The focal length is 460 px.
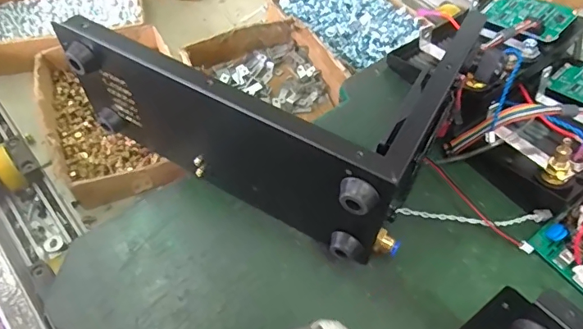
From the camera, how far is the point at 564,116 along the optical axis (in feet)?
1.306

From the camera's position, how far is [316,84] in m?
0.580

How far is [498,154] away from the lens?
42.6 cm

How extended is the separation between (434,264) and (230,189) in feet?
0.612

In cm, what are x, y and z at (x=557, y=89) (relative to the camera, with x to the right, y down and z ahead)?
(27.9, -7.9, 47.2)

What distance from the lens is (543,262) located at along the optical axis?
382 millimetres

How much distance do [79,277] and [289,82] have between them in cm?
33.4

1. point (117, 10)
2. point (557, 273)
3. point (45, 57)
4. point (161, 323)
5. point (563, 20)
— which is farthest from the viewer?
point (117, 10)

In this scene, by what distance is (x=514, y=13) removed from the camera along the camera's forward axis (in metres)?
0.519

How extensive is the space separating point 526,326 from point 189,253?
0.251 m

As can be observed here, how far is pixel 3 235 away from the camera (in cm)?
42.5

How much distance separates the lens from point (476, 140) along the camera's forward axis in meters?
0.412

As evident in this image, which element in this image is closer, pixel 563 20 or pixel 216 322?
pixel 216 322

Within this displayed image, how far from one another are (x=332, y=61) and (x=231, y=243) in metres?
0.281

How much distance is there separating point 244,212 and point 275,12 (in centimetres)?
33.3

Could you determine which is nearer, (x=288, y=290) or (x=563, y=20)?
(x=288, y=290)

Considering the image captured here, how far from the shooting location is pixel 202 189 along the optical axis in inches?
16.04

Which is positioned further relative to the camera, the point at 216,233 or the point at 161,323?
the point at 216,233

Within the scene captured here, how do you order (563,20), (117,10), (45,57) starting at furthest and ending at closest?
(117,10) > (45,57) > (563,20)

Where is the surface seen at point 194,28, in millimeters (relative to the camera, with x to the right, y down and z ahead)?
(-140, -197, 664)

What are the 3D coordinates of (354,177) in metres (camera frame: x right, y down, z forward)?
(0.040, 0.008, 0.288)

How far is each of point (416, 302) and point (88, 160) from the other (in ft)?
1.191

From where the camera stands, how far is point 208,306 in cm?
35.3
